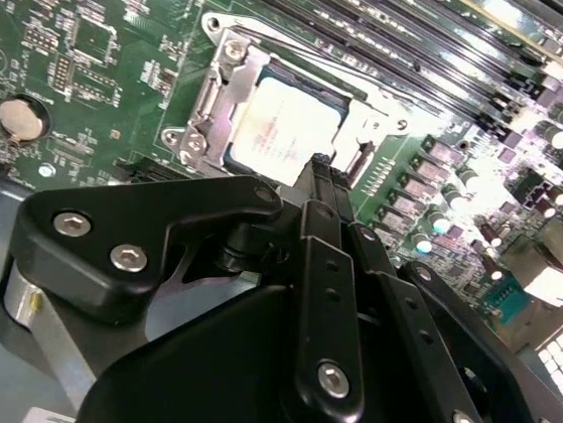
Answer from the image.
From the camera's point of view, is the spot at pixel 4,217 more than 40 centimeters away? -> No
From the camera's point of view, is the spot at pixel 551,368 more than 9.3 centimeters away? -> Yes
From the camera's point of view, is the spot at pixel 219,422 more than 4 centimeters away? -> Yes
From the camera's point of view, is the spot at pixel 127,271 more than 5 centimeters away? -> Yes
